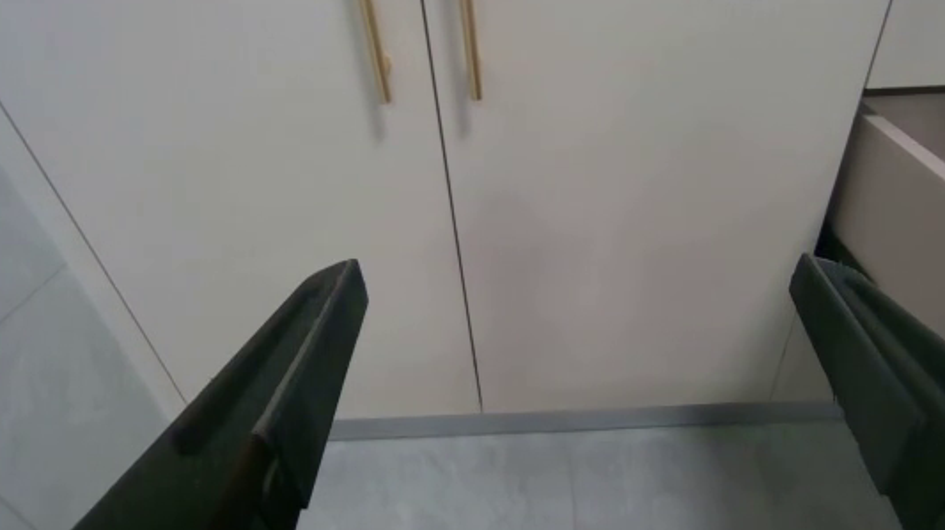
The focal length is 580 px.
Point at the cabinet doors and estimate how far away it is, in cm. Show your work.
Pixel: (559, 171)
Edges: (452, 193), (828, 193)
Size in pixels = 828 - 452 = 376 px
Actual size ≈ 40.6 cm
Depth = focal length × actual size / size in pixels = 580 × 40.6 / 376 = 62.6 cm
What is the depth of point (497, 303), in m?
0.707
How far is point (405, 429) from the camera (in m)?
0.926
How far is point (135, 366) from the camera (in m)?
0.753
